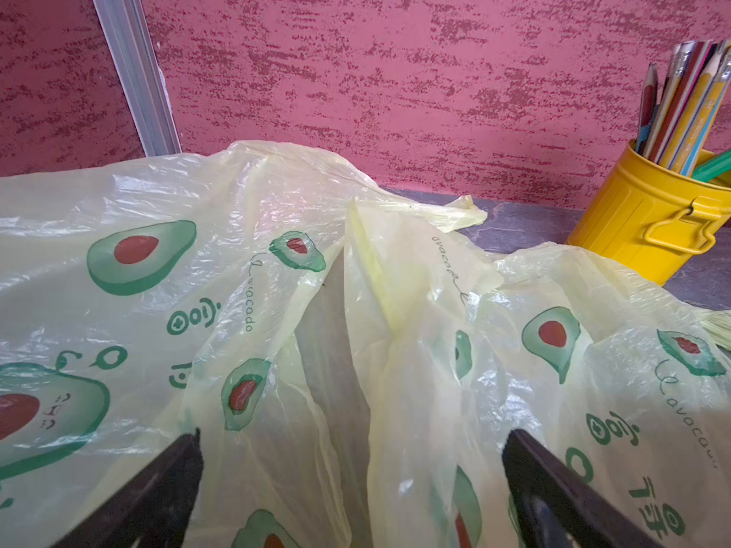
At what distance from the camera does point [259, 342] appear?
A: 8.4cm
B: 3.8cm
C: 18.4cm
D: 40.1cm
C: 18.4cm
From the camera's point of view, which is nearer: point [4, 220] or point [29, 165]?
A: point [4, 220]
B: point [29, 165]
A: point [4, 220]
Let me check the distance from point [29, 165] to point [4, 220].
A: 20.2cm
B: 29.3cm
C: 14.0cm
D: 42.3cm
C: 14.0cm
How far are point [682, 22] and point [259, 342] from each other?
A: 17.1cm
B: 48.6cm
C: 28.8cm
B: 48.6cm
Length of the straight line joining point [266, 258] and point [217, 31]?
A: 6.7cm
B: 29.4cm
C: 11.0cm
D: 17.9cm
B: 29.4cm
Which is farther away in this picture, point [682, 22] or point [266, 258]?
A: point [682, 22]
B: point [266, 258]
A: point [682, 22]
Can you tell how far point [594, 243] is from the camera?
A: 30.6cm
B: 15.8cm
A: 30.6cm
depth from camera for point [217, 31]
A: 20.6cm
B: 7.6cm
C: 12.5cm
D: 34.0cm
D: 34.0cm
